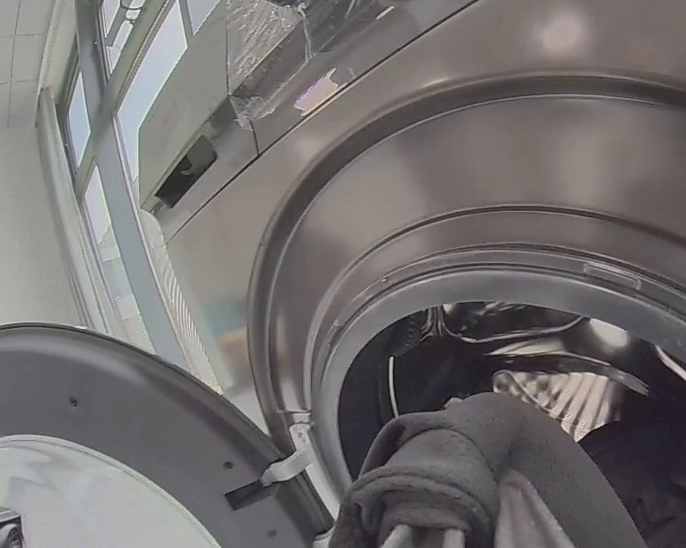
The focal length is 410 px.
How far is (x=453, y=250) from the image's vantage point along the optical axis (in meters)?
0.180

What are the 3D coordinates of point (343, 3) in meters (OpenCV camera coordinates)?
(-0.006, -0.119, 0.165)

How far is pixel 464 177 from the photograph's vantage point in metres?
0.167

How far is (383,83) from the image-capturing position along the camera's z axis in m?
0.169

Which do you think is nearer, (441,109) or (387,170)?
(441,109)

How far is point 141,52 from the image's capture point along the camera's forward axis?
1954mm

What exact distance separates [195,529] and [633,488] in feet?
1.194

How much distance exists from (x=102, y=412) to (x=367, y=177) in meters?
0.266

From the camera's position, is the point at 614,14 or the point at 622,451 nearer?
the point at 614,14

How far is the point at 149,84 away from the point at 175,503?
7.113 feet

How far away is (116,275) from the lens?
286.4cm

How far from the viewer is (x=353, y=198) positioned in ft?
0.716

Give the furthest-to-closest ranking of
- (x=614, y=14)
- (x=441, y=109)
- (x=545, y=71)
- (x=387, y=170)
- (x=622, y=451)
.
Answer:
1. (x=622, y=451)
2. (x=387, y=170)
3. (x=441, y=109)
4. (x=545, y=71)
5. (x=614, y=14)

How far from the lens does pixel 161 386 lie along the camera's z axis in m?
0.309

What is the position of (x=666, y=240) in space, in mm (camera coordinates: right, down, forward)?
(110, -11, 113)

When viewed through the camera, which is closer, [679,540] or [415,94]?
[415,94]

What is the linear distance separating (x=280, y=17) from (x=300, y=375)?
0.236 metres

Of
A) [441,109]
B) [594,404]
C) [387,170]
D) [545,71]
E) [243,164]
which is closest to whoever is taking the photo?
[545,71]

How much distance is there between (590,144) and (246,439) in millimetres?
312

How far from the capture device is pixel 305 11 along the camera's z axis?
180 mm

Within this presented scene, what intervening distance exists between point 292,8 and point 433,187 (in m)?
0.114

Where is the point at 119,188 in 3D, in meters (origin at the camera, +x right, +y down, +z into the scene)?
(-1.378, -0.491, 2.461)

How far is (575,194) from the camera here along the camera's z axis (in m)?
0.133
